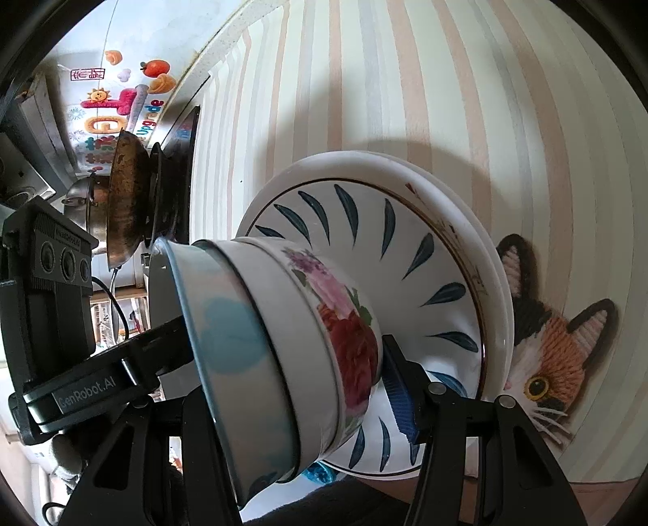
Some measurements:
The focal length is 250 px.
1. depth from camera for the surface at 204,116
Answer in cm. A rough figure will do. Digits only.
33
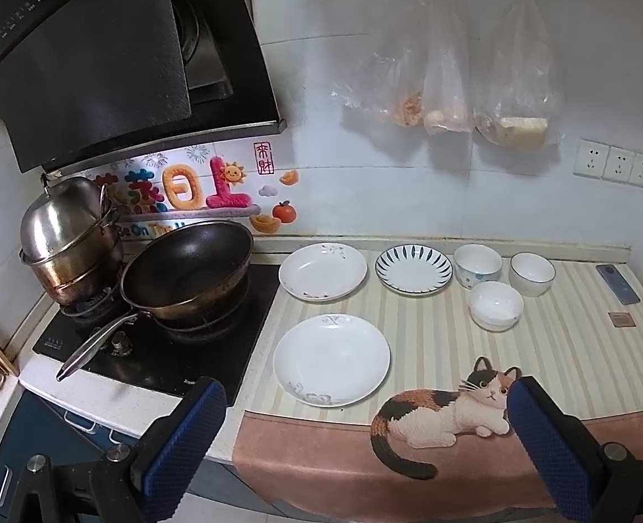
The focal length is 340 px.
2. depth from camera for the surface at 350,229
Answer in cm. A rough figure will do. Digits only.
87
